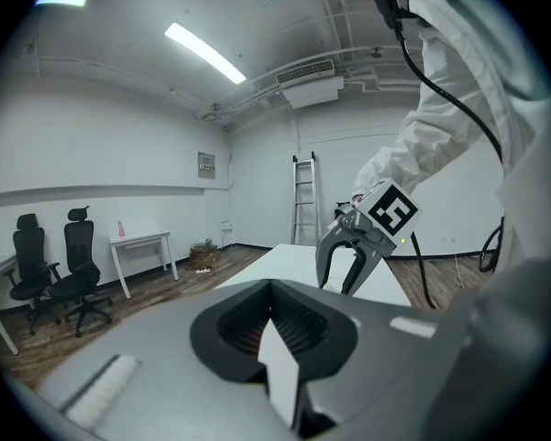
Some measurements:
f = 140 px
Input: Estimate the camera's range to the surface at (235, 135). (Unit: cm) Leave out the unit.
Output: 269.2
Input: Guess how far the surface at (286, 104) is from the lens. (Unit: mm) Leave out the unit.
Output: 2047
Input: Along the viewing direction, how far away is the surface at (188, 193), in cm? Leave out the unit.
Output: 214.3
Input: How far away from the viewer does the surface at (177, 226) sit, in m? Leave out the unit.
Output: 2.001
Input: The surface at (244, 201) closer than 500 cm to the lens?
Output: Yes
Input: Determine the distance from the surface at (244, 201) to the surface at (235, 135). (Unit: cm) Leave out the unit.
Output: 150.8
